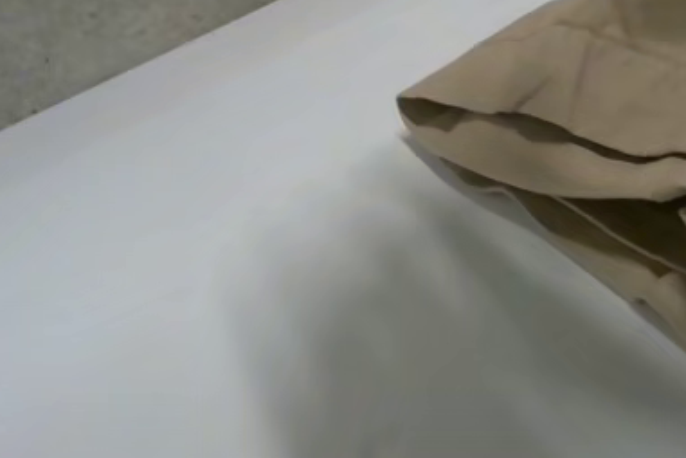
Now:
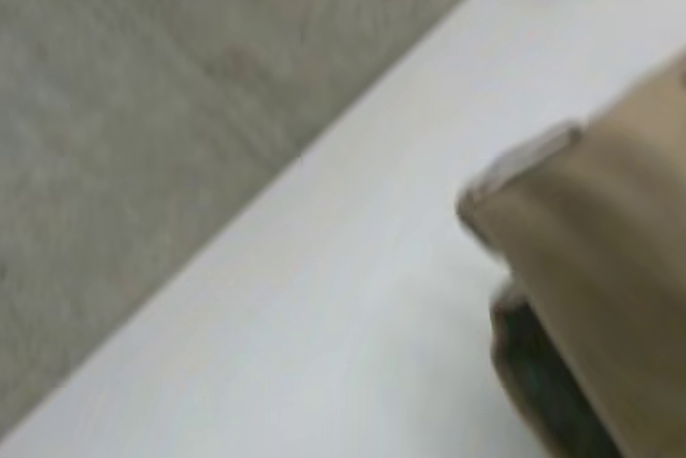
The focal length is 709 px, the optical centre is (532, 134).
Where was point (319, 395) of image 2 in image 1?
[283, 139]
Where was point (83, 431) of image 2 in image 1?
[15, 161]
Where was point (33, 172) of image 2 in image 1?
out of view
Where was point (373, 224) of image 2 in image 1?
[385, 21]
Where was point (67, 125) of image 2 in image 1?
out of view
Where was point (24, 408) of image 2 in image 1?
out of view
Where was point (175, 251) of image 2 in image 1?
[164, 32]
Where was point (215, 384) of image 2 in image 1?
[170, 130]
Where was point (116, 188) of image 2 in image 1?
out of view
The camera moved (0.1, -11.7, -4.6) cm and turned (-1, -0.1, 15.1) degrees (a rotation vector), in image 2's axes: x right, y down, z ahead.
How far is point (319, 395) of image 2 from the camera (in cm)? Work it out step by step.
In image 1: (283, 139)
Lens distortion: small
With the camera's turn undone = (283, 139) rotated by (1, 0.1, -15.1) degrees = (293, 191)
Disparity in y = 191 - 395 = -204 px
Pixels from centre = 191 - 134 = 57 px
Depth = (focal length * move down - pixels from centre * move ahead) / disparity = (709 * (-11.7) - 57 * (-4.6)) / (-204) = (-8295.3 - (-262.2)) / (-204) = -8033.1 / (-204) = 39.4 cm
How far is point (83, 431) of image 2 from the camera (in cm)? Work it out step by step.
In image 1: (15, 161)
Lens distortion: too large to triangulate
Depth: about 50.8 cm
